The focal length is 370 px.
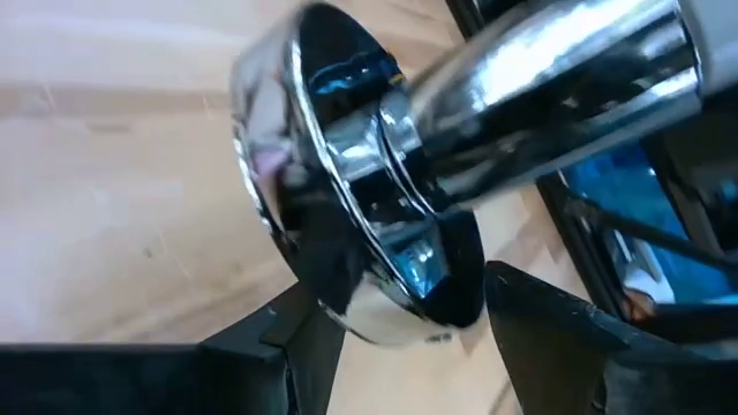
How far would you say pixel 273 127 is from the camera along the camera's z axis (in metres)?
0.071

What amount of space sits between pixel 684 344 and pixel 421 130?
616 mm

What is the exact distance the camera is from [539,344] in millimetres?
73

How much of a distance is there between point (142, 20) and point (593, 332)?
24.0 centimetres

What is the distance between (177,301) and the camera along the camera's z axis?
15.9 centimetres

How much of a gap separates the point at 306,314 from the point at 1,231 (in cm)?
13.0

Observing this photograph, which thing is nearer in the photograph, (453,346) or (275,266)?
(275,266)

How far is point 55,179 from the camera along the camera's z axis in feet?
0.473

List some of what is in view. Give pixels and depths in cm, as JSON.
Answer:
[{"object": "chrome stem", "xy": [542, 80], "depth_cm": 7.6}, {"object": "shiny silver disc", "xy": [345, 241], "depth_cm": 7.3}]

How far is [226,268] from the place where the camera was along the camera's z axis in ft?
0.592

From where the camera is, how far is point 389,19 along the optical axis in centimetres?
41.5

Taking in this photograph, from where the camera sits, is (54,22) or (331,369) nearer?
(331,369)

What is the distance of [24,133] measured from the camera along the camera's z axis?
14.2cm

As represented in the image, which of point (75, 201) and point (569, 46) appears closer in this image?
point (569, 46)

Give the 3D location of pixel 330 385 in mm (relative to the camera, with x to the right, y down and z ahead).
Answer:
(-10, 41, 87)

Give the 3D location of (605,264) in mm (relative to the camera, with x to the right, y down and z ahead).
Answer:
(372, 85, 589)

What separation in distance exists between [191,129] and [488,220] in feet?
1.019

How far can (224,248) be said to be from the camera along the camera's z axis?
0.183 m
